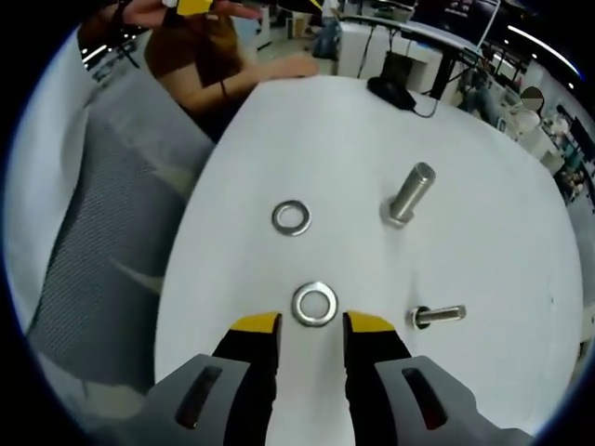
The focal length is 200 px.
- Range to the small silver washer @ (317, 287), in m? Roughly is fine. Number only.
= 0.15
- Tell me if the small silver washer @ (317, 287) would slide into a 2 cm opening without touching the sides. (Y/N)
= N
